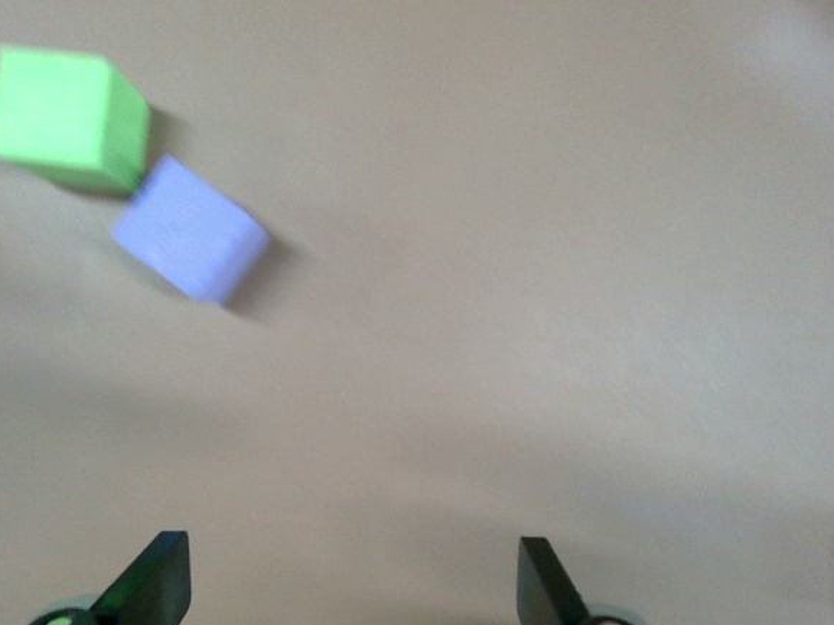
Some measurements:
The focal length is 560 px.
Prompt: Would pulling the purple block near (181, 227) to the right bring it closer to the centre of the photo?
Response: yes

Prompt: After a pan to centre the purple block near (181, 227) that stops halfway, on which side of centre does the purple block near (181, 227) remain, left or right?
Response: left

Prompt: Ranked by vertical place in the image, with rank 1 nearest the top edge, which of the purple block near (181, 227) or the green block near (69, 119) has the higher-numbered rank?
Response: the purple block

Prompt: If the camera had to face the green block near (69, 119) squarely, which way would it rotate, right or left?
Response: left

